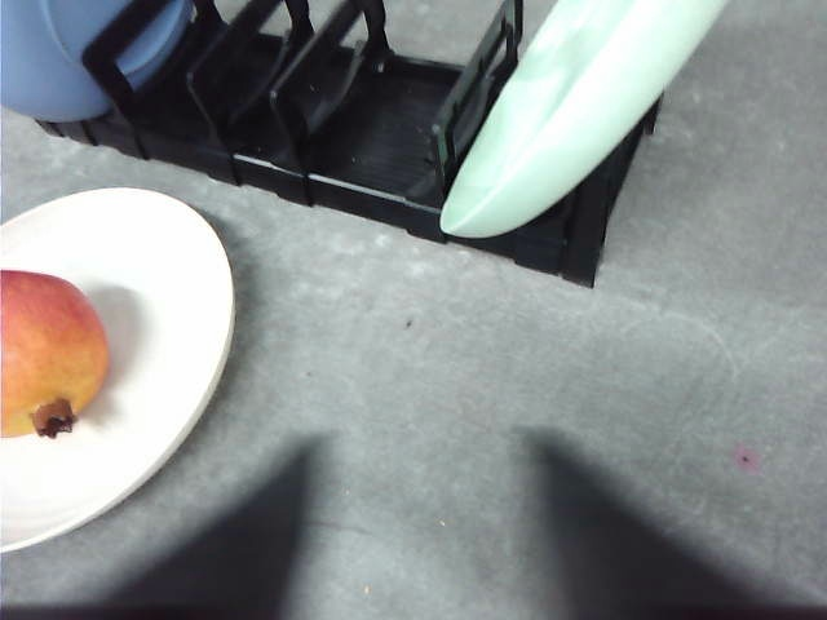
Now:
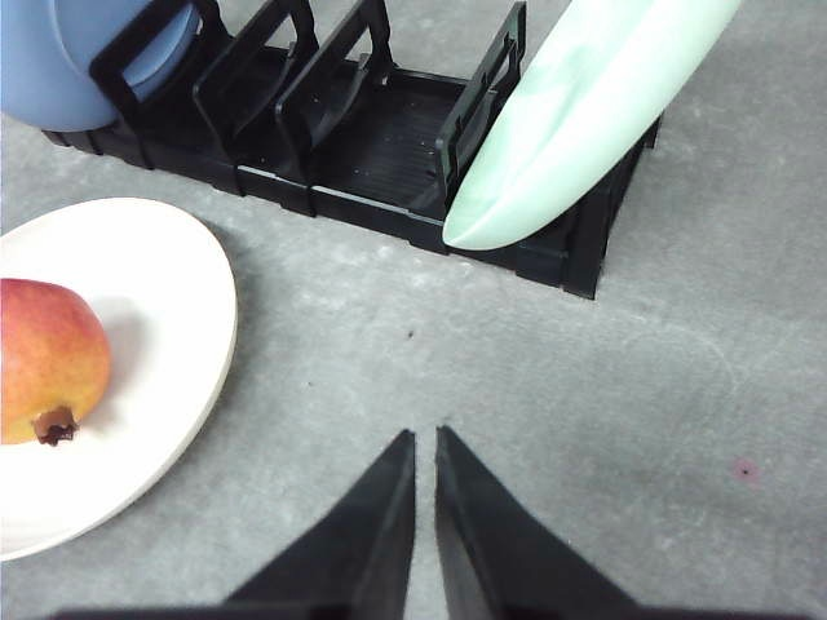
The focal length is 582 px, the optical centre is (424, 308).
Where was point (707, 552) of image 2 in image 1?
[706, 539]
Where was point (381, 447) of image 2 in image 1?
[380, 436]
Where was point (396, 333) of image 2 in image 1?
[394, 323]
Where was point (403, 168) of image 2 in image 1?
[401, 156]
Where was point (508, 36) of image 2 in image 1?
[505, 21]
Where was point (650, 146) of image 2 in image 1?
[649, 132]
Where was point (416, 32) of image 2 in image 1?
[413, 18]
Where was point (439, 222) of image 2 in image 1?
[437, 210]
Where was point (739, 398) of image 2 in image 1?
[739, 385]
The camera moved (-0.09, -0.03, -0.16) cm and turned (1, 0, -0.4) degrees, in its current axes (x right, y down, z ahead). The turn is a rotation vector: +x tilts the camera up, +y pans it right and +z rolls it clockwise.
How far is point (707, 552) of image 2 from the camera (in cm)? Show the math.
In image 1: (706, 539)
Lens distortion: small
Without the rotation = (706, 539) rotated by (-1, 0, 0.4) degrees = (706, 553)
Parallax in x = 706 - 707 = -1 px, too small to triangulate
Estimated depth ≈ 22.5 cm
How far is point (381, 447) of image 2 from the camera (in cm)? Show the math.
In image 1: (380, 436)
Lens distortion: small
Without the rotation = (380, 436) rotated by (-1, 0, 0.4) degrees = (379, 446)
Parallax in x = 379 - 381 = -2 px, too small to triangulate
Estimated depth ≈ 26.8 cm
